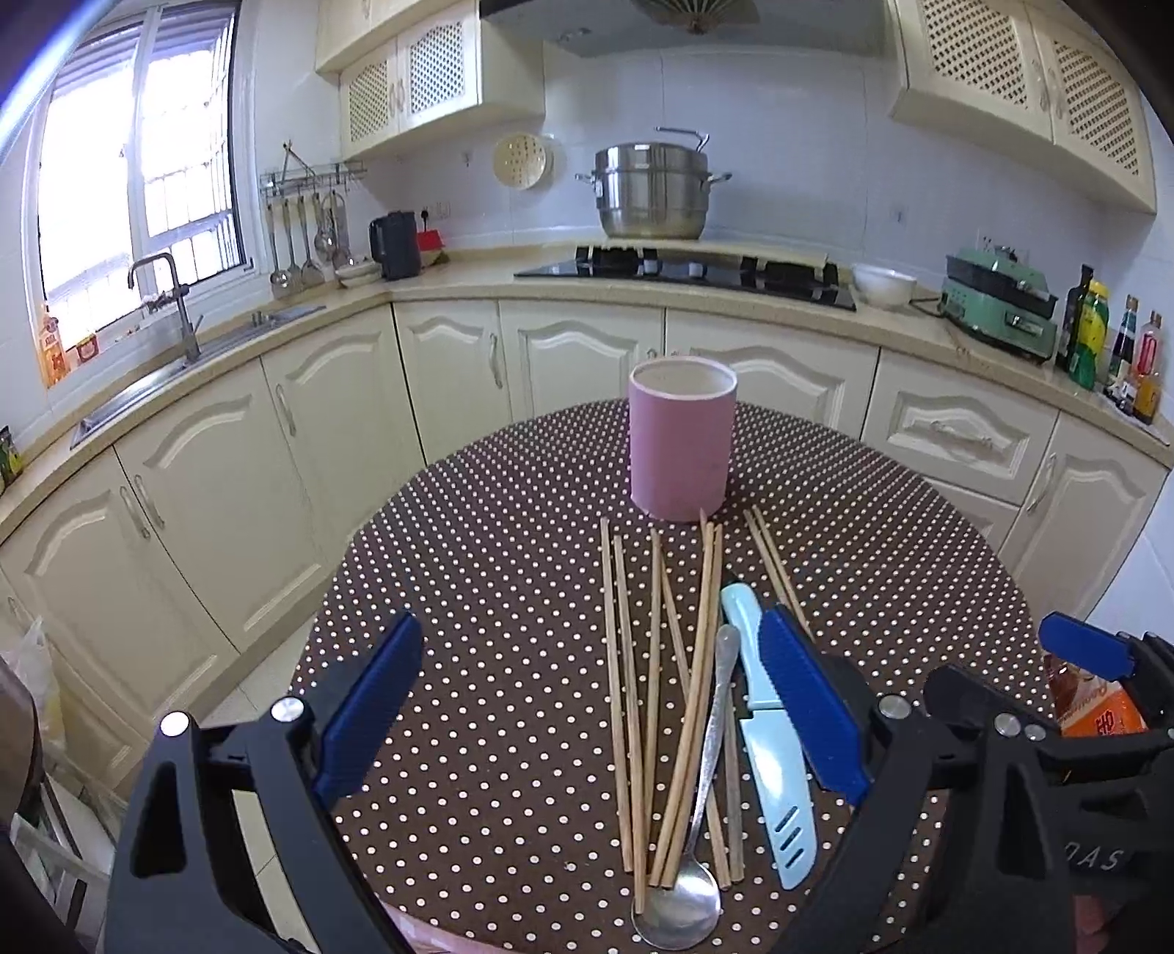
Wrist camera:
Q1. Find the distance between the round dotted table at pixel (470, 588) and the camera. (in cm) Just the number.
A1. 31.0

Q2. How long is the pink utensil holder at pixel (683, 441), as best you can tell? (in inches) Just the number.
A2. 5.4

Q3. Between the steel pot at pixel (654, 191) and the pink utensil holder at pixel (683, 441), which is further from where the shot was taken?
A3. steel pot

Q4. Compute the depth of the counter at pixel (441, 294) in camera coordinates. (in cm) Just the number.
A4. 103.9

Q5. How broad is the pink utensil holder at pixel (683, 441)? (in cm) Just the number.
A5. 7.8

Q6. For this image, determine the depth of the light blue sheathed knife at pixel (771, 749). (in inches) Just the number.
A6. 7.5

